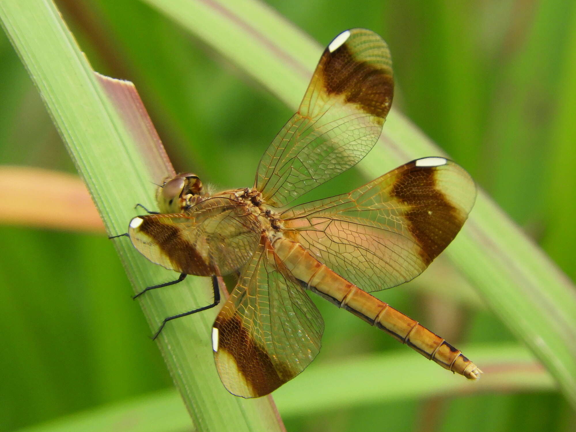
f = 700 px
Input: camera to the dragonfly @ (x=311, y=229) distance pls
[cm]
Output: Maybe 6.8 centimeters.
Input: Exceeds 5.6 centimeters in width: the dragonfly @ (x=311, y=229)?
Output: No
